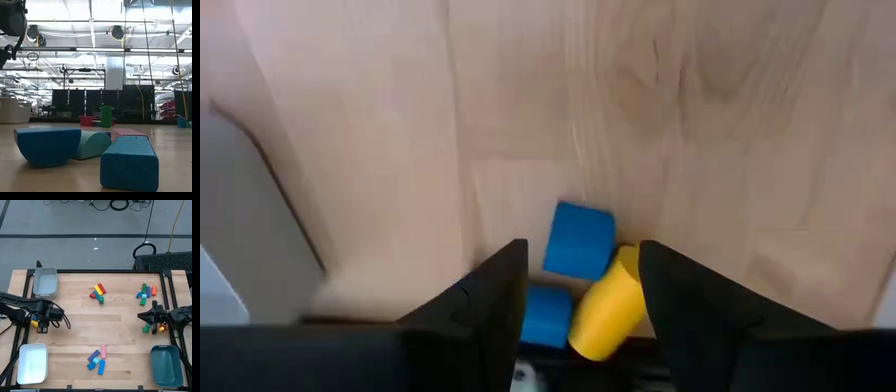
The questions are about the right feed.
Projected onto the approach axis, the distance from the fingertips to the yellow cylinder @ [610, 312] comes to 2 inches.
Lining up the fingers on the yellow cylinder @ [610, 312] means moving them 1 inch to the right and 2 inches down.
